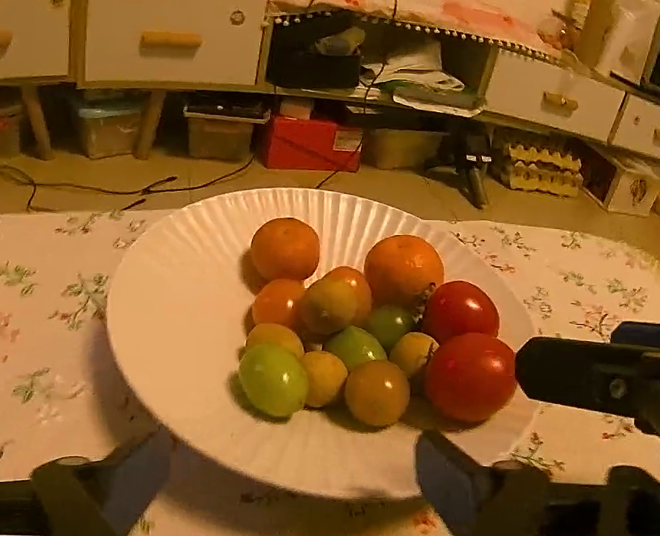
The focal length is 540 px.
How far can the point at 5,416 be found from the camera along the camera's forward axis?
0.199m

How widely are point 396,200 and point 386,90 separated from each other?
0.824 feet

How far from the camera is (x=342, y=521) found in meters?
0.198

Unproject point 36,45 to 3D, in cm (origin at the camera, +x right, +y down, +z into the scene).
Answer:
(-56.9, -45.8, 88.5)

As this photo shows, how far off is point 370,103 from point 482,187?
1.098 feet

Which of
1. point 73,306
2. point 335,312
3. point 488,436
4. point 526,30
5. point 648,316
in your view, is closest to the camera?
point 488,436

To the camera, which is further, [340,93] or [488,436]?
[340,93]

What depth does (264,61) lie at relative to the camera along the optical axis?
1.056 meters

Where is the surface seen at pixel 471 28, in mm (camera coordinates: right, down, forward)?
(330, -554, 1118)

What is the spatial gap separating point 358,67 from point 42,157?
721mm

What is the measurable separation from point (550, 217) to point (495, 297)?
1.176 m

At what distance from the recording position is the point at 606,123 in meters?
1.351

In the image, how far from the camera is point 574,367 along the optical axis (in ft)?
0.478

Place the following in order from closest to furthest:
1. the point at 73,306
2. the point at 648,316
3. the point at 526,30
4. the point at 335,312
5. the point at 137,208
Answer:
the point at 335,312
the point at 73,306
the point at 648,316
the point at 137,208
the point at 526,30

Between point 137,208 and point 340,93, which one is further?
point 340,93

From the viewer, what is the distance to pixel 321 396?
0.739ft

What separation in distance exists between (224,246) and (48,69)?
0.902m

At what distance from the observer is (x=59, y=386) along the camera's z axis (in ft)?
0.717

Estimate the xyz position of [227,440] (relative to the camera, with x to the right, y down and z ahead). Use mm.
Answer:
(-37, 62, 184)

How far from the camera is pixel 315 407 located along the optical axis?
0.230 m

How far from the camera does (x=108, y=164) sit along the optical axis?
43.07 inches

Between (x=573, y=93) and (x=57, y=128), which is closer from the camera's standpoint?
(x=57, y=128)

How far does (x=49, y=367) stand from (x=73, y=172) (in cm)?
94.6
